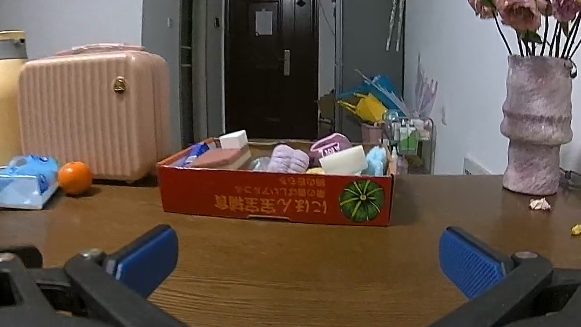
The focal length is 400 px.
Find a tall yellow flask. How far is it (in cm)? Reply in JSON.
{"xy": [10, 45], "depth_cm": 67.1}
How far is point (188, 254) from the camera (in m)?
0.424
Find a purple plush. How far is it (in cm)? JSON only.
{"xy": [286, 160], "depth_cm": 56.7}
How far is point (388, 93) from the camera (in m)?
2.621
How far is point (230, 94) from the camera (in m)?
4.990
